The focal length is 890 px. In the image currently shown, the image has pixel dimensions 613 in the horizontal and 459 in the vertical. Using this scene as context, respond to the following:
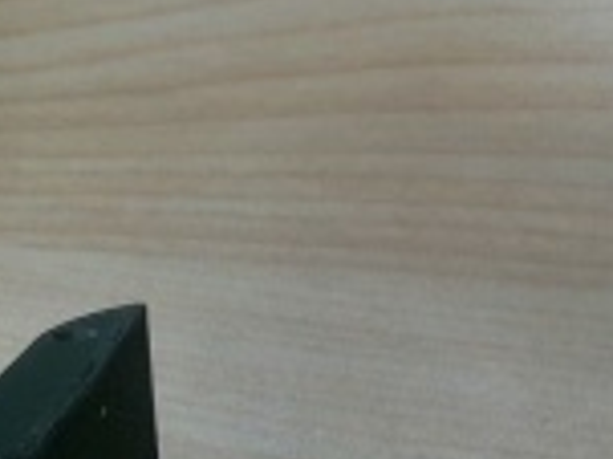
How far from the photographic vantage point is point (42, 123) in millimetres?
161

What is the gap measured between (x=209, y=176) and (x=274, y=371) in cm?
3.8

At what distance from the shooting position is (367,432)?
11.6 cm

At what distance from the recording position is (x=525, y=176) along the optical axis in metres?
0.133

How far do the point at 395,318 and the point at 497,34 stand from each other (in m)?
0.056

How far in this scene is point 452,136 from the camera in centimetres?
14.0

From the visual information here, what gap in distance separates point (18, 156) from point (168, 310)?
4.5 cm

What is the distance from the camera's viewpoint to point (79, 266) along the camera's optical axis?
0.142m

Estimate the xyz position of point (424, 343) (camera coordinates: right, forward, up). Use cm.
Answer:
(1.7, 12.1, -1.6)

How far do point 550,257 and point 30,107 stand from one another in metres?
0.096

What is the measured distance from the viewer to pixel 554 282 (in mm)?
122

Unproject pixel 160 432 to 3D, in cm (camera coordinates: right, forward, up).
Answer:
(-2.0, 12.3, -2.8)

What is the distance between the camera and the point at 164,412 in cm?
12.4

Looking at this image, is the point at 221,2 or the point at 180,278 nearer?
the point at 180,278

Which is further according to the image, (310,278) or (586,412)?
(310,278)

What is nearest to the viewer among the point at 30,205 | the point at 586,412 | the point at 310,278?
the point at 586,412

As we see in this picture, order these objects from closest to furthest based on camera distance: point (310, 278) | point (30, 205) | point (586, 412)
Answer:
point (586, 412)
point (310, 278)
point (30, 205)

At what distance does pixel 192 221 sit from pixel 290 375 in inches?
1.28

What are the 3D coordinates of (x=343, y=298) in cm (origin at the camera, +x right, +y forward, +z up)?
(0.6, 12.8, -1.0)

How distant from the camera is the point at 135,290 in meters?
0.137

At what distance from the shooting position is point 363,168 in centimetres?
14.0

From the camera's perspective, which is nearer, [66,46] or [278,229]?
[278,229]
